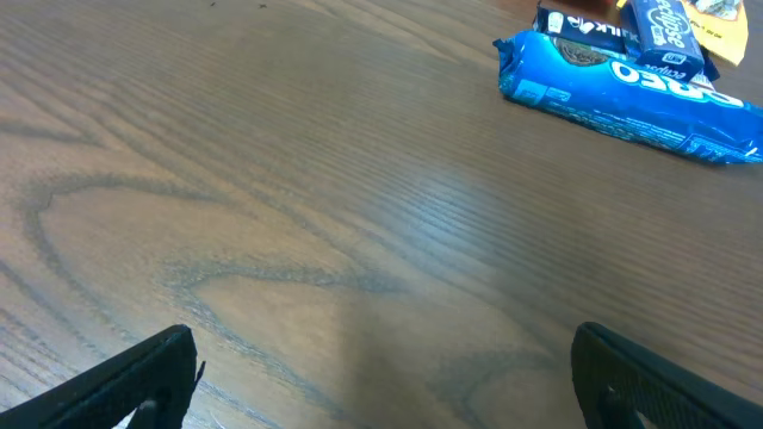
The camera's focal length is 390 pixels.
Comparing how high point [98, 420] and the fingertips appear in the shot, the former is lower.
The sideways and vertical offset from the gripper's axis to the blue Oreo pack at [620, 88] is 15 centimeters to the right and 4 centimeters up.
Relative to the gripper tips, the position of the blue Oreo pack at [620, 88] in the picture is higher.
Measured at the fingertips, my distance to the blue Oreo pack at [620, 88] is 23 centimeters.
